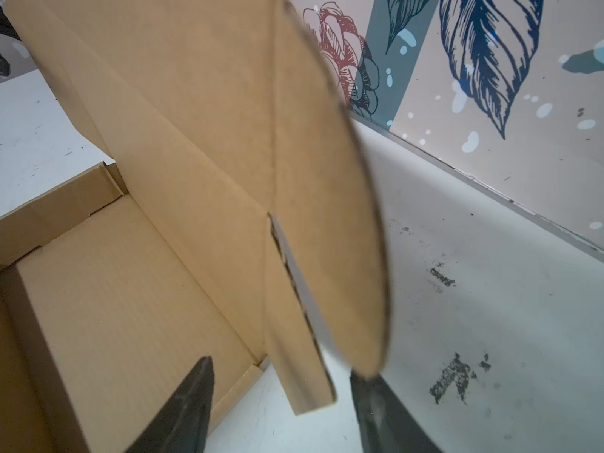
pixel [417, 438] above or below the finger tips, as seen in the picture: Below.
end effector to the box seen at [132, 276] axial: 17cm.
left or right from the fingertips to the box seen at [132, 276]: Left.
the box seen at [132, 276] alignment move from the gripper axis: Left: 17cm, down: 9cm.
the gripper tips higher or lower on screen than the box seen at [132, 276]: Lower.
